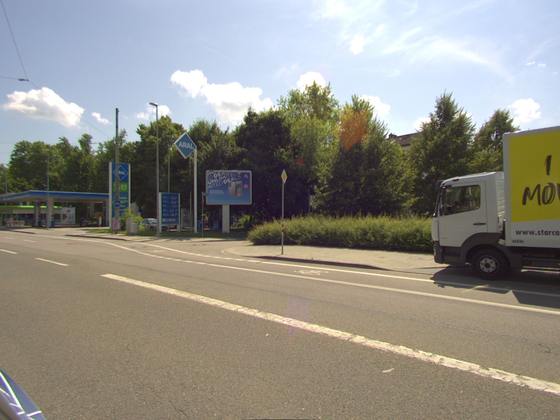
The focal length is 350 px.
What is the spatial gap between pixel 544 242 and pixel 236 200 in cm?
2424

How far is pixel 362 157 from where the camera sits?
67.6 feet

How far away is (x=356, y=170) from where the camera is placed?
69.0ft

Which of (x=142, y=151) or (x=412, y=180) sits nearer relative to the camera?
(x=412, y=180)

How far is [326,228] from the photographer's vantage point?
1648 centimetres

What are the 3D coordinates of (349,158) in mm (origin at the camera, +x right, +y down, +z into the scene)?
(4142, -3030, 20843)

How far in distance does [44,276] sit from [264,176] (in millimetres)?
22617

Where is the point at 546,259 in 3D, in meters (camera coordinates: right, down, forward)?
(5.87, 1.06, 7.64)

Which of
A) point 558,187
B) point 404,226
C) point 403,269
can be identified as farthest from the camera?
point 404,226

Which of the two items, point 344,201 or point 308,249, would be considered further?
point 344,201

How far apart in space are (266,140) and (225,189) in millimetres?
6130

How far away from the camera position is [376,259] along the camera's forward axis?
11723 mm

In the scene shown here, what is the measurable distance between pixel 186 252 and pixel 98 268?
656cm

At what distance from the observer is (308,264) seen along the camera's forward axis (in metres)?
11.7

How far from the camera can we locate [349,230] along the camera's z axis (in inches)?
628

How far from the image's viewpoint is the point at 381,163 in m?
21.6

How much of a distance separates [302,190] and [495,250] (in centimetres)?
2428

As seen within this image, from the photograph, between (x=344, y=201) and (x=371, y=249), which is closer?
(x=371, y=249)

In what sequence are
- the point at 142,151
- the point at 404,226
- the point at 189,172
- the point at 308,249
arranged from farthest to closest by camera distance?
the point at 142,151, the point at 189,172, the point at 308,249, the point at 404,226

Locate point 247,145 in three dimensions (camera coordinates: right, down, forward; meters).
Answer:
(-2.96, -5.80, 32.50)

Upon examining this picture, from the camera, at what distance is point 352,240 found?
1539cm

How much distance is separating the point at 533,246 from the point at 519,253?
1.03ft

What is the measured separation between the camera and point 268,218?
4330 centimetres
